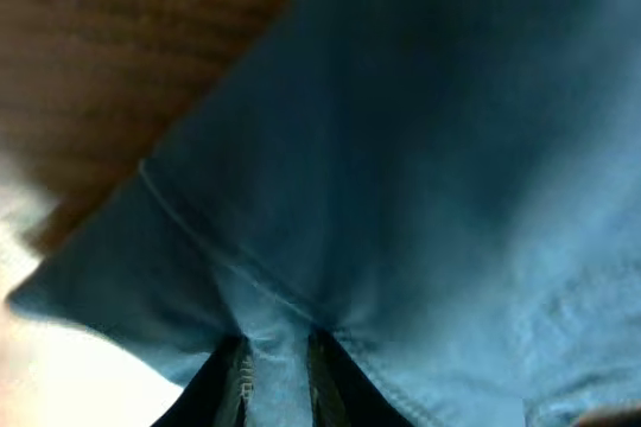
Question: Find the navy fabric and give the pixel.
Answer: (430, 178)

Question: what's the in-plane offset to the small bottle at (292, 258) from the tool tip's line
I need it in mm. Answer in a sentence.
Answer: I don't see the small bottle anywhere in the frame.

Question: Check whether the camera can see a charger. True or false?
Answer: False.

